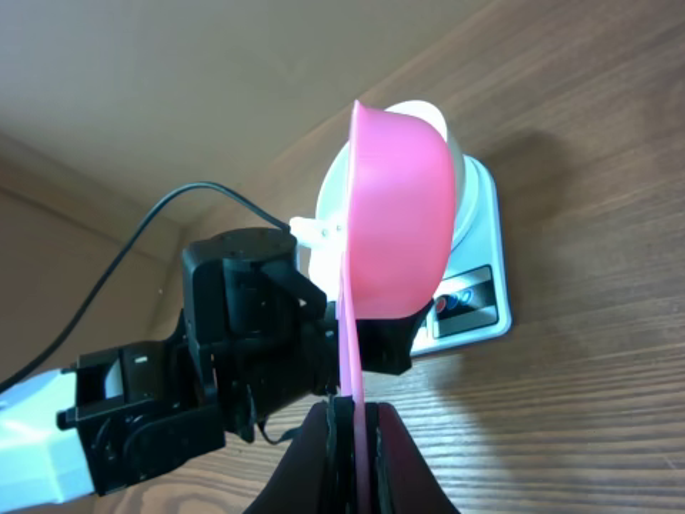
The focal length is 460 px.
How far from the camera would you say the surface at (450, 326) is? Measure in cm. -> 41.5 centimeters
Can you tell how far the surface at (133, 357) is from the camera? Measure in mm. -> 296 millimeters
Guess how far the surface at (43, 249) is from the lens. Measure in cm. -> 93.8 centimeters
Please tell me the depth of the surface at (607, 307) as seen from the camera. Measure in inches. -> 13.3 inches
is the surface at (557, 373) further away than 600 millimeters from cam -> no
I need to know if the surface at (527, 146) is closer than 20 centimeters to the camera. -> no
